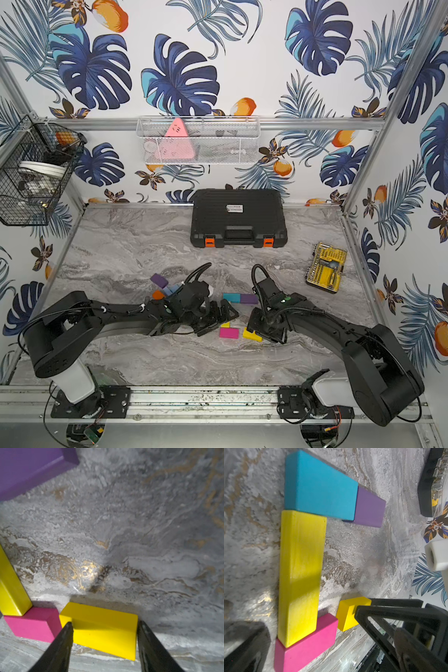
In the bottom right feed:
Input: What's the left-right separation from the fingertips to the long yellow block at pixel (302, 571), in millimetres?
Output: 19 mm to the left to line up with the long yellow block at pixel (302, 571).
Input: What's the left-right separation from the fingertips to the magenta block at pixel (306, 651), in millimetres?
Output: 21 mm to the left to line up with the magenta block at pixel (306, 651).
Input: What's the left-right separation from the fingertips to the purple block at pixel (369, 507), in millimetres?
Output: 38 mm to the right to line up with the purple block at pixel (369, 507).
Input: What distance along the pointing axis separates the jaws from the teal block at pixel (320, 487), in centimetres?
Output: I'd say 3 cm.
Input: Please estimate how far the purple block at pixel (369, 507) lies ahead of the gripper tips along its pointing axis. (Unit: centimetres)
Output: That'd be 8 cm.
